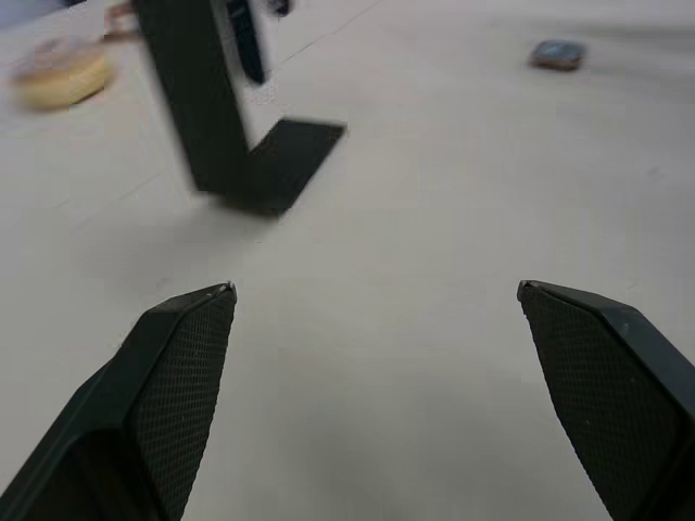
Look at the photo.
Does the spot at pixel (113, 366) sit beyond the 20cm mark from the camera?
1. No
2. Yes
1.
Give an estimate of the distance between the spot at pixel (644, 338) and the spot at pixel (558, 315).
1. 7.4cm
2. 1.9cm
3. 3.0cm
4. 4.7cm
2.
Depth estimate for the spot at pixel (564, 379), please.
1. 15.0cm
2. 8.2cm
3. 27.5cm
2.
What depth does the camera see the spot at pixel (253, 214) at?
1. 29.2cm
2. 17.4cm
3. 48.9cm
1.
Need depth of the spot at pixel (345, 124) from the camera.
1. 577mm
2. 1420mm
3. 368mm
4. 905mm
3.
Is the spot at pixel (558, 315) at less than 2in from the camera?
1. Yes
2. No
2.
